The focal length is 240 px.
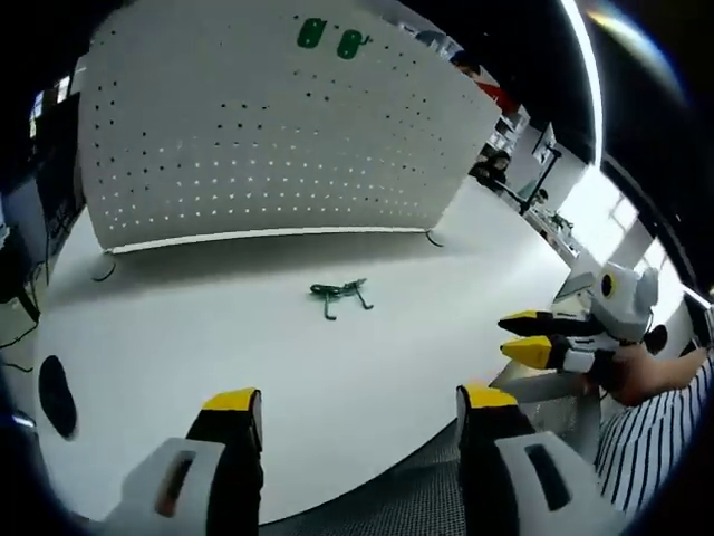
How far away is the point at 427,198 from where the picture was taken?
1.572ft

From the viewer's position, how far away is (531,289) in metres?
0.61

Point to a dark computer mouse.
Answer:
(52, 394)

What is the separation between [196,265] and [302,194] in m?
0.19

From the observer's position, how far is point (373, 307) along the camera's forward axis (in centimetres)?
34.0

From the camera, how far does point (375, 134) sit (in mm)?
311

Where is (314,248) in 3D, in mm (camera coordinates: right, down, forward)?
(-73, -51, 385)

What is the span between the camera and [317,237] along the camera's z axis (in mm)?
409

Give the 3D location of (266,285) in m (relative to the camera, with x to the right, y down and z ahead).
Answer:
(-0.124, 0.008, 0.302)

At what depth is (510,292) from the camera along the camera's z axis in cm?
53.6

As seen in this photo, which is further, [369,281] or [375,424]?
[369,281]

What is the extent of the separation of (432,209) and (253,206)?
0.39m

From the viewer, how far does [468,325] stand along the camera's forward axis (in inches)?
15.15

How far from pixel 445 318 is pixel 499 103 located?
4.46 meters

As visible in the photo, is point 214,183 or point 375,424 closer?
point 375,424

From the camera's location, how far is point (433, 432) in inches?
9.08

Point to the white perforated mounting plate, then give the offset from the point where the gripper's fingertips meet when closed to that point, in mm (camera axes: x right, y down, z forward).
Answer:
(258, 135), offset (-123, -232, 115)

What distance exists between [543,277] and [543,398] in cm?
77.1

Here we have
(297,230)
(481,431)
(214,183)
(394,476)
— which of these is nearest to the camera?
(481,431)
